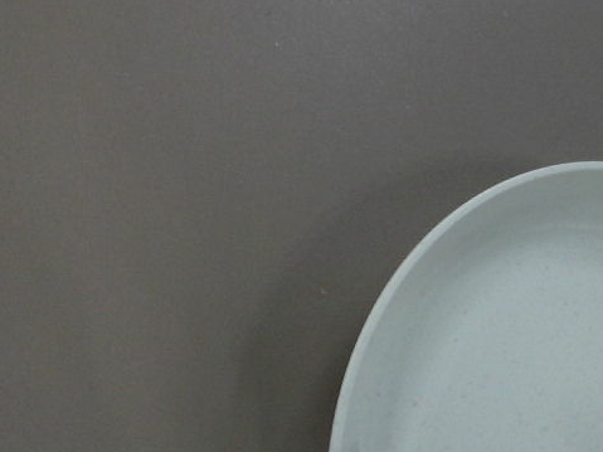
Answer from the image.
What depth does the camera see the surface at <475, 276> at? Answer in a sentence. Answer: The estimated depth of the surface at <475, 276> from the camera is 19.2cm.
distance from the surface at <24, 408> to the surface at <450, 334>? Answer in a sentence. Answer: A straight line from the surface at <24, 408> to the surface at <450, 334> would be 13.0cm long.
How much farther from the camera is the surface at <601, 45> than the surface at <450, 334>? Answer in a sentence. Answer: The extra depth of the surface at <601, 45> over the surface at <450, 334> is 4.5cm.
